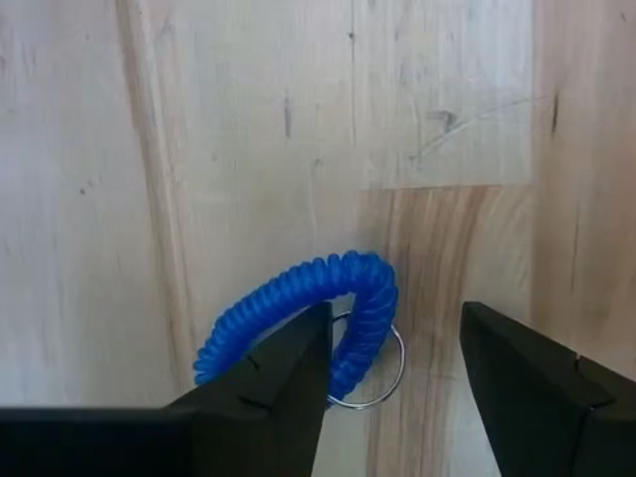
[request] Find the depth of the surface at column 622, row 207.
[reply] Looks like 8.8 centimetres.
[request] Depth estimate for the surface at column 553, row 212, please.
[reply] 9.2 centimetres, roughly.
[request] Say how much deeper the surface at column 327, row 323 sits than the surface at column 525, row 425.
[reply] Something like 2.2 centimetres.
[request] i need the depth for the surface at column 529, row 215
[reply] That's 9.3 centimetres.
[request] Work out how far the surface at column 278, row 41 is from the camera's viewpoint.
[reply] About 10.4 centimetres from the camera.
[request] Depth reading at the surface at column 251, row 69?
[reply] The camera is 10.7 centimetres from the surface at column 251, row 69.
